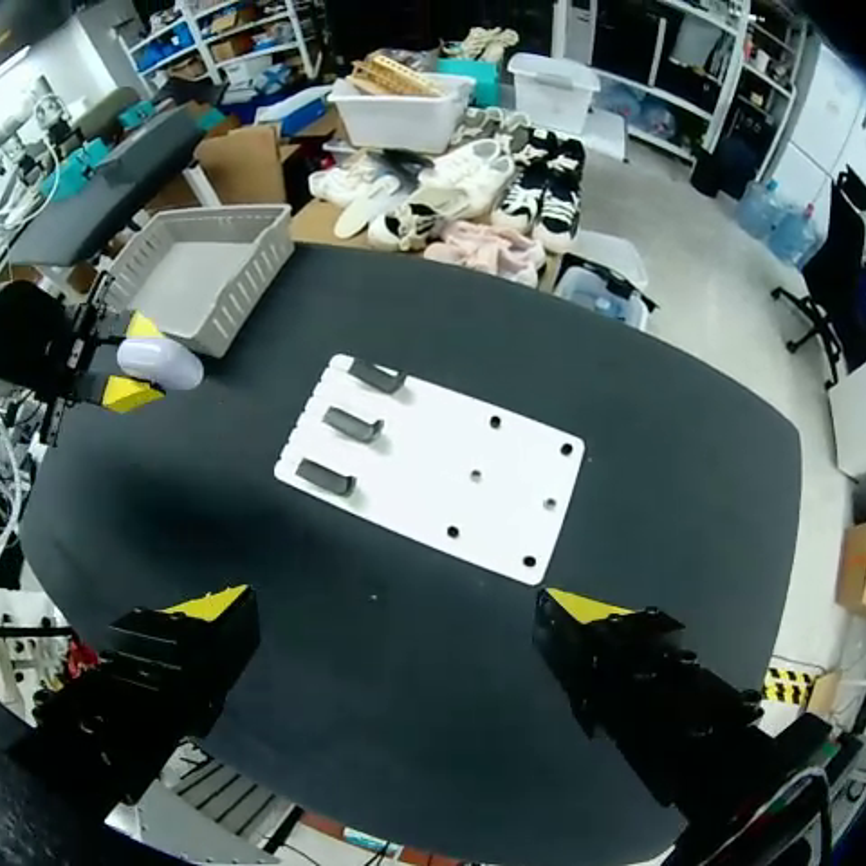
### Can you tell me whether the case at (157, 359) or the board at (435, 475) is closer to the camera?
The case.

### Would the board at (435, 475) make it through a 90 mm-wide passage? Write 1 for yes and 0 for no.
0

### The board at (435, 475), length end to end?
298 mm.

